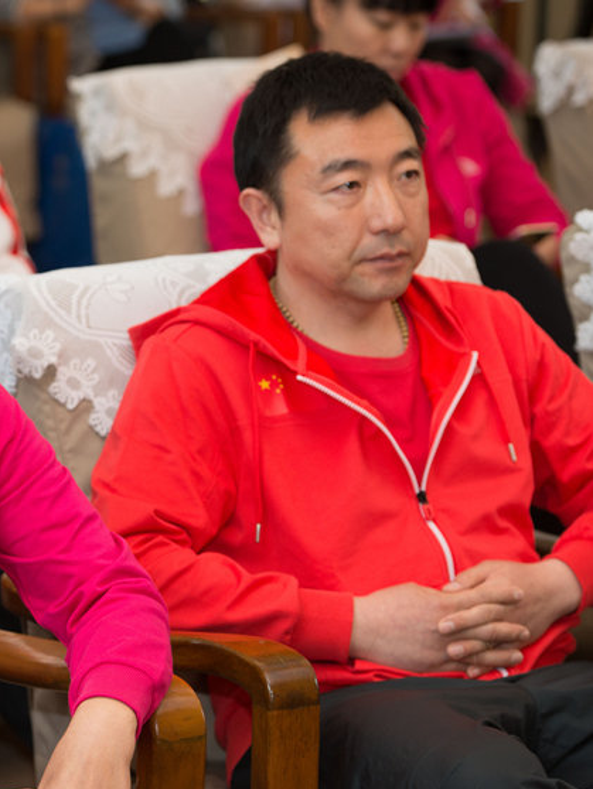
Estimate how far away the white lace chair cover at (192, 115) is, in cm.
408.8
